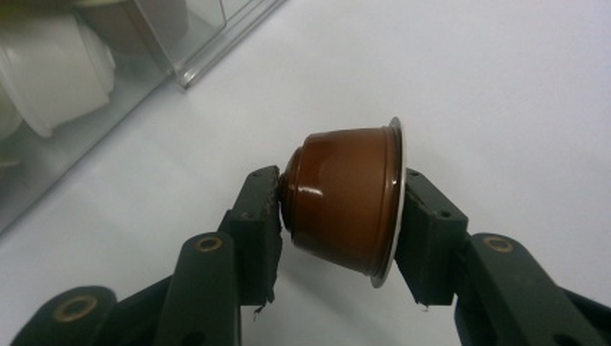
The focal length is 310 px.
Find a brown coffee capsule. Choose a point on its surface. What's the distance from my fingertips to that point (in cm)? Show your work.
Where the fingertips would meet: pixel (329, 196), depth ~ 11.2 cm
Brown coffee capsule: pixel (342, 178), depth ~ 8.5 cm
Forward = object depth - fingertip depth = 8.5 - 11.2 = -2.7 cm
Right of the fingertips ~ 0.1 cm
Down from the fingertips ~ -0.7 cm
Straight-line distance = sqrt(forward**2 + right**2 + down**2) = sqrt((-2.7)**2 + 0.1**2 + (-0.7)**2) = 2.8 cm
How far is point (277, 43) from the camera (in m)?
0.173
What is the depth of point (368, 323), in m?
0.133
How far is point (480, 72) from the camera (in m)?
0.175
